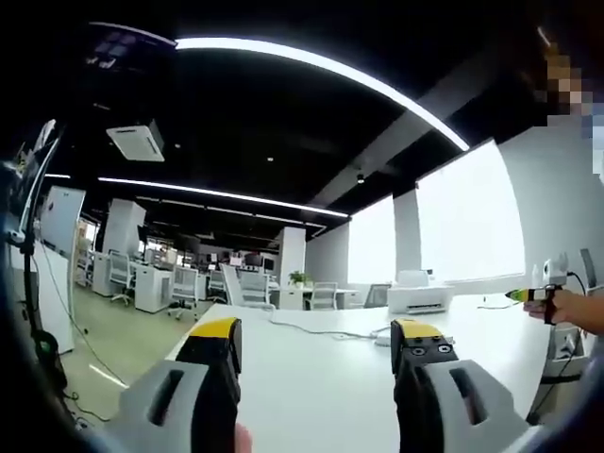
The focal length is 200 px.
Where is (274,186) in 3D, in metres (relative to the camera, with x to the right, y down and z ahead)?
(-0.817, -0.880, 4.010)

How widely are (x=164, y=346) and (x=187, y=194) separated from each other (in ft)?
12.975

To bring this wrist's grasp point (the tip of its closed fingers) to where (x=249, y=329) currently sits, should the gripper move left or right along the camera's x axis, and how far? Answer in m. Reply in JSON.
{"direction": "left", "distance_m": 0.212}

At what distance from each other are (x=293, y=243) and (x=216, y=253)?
235.6cm

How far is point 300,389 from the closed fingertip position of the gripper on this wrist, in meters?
0.245

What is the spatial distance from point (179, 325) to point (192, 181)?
9.854 feet

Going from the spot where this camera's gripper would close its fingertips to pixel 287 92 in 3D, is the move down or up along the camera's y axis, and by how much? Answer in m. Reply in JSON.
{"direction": "up", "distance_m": 1.582}

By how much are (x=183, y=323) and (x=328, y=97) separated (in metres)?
3.662

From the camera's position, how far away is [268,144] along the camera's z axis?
108.90 inches

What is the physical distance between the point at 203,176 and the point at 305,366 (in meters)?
4.194

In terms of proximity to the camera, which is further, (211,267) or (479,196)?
(211,267)

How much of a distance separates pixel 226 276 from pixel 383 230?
3.392 metres

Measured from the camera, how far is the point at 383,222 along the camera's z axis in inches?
155.86

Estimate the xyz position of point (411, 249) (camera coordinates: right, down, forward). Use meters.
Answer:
(1.666, 0.358, 3.084)

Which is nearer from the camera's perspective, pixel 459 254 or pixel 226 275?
pixel 226 275

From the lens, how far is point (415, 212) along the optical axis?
3085mm

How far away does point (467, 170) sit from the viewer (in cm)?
216.4

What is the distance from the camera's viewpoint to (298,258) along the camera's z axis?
6007mm

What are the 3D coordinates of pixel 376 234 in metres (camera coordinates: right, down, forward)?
(1.352, 0.126, 4.130)

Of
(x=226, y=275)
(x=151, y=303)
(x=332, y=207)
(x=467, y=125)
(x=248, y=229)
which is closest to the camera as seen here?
(x=226, y=275)

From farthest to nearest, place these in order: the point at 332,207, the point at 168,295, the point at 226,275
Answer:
the point at 332,207 > the point at 168,295 > the point at 226,275

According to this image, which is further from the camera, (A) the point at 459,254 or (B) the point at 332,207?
(B) the point at 332,207

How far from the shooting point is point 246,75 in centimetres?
155.0

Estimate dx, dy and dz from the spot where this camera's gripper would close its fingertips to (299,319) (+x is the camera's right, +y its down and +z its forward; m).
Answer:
(-0.060, 0.363, 0.710)

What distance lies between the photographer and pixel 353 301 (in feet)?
11.404

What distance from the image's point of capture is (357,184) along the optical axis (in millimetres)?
3732

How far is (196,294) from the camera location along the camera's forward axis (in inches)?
107.65
